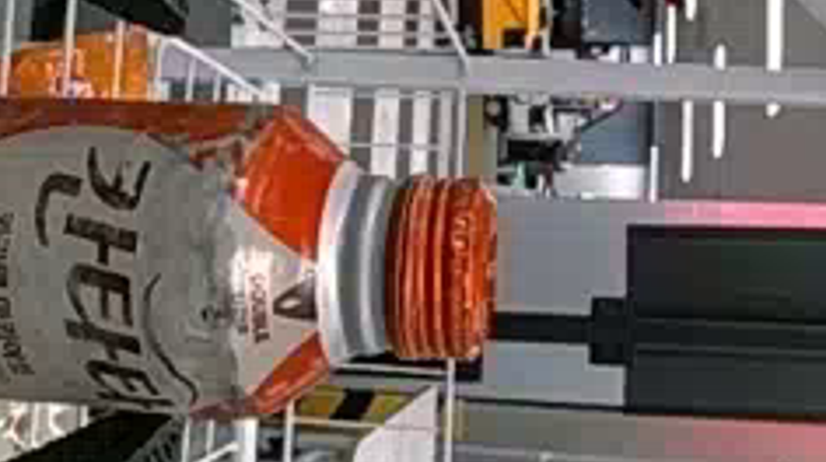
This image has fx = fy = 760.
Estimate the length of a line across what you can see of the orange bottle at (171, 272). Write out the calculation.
True size ~ 6.1 cm
Opposite edges: (167, 411), (177, 107)
Apparent size = sqrt((177 - 167)**2 + (411 - 107)**2) = 304 px
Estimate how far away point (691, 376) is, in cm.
130.1
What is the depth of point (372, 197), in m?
0.153
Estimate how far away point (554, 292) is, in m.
2.068
